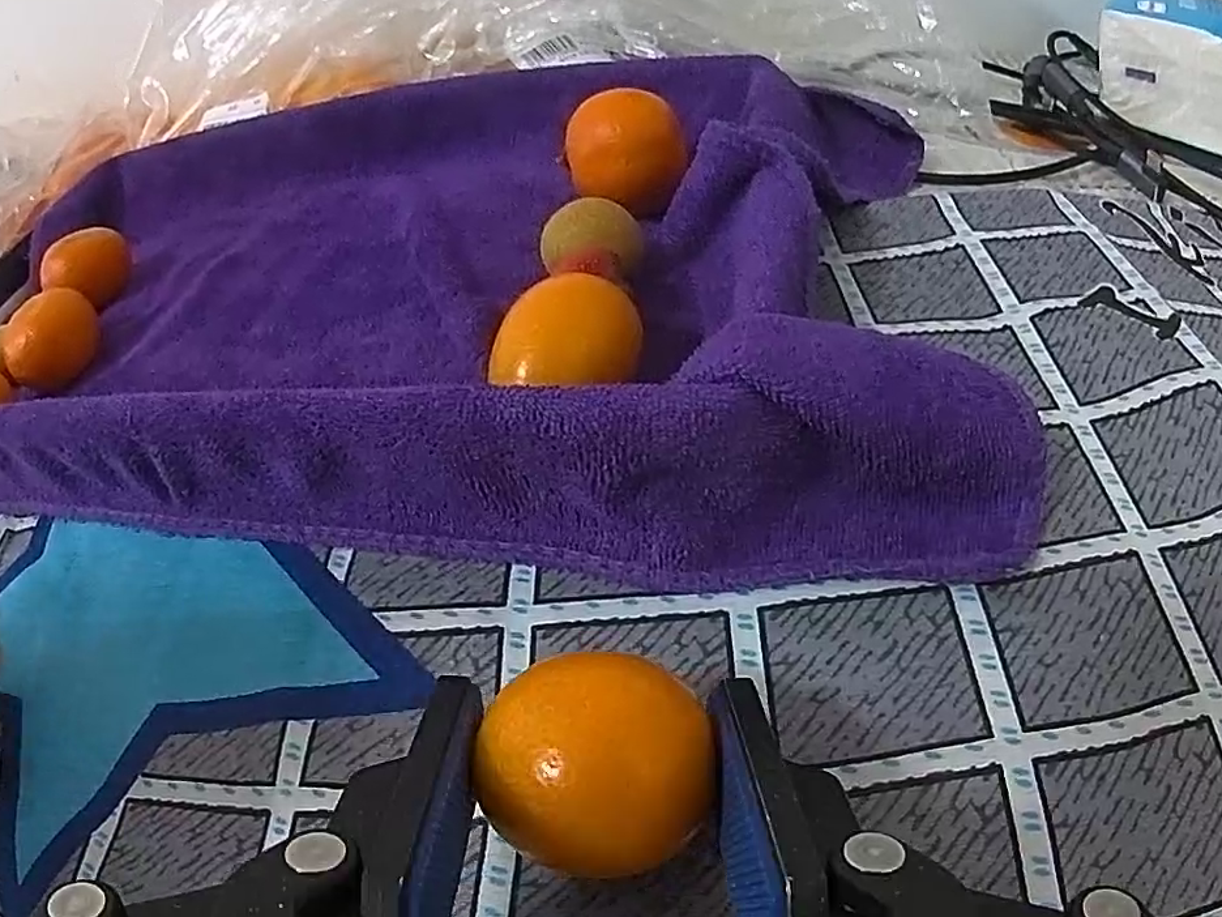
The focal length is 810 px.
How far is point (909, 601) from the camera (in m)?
0.139
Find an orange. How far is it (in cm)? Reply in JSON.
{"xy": [595, 753], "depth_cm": 9.7}
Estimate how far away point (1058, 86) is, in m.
0.266
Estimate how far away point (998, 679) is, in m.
0.124
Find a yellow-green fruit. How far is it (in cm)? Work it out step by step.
Location: (589, 222)
Opposite edges: (542, 232), (642, 239)
Size in pixels = √((642 - 542)² + (239 - 232)²) = 100 px
Actual size ≈ 2.7 cm
Distance = focal length × actual size / size in pixels = 810 × 2.7 / 100 = 21.9 cm
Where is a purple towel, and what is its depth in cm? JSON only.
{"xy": [263, 435], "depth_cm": 15.7}
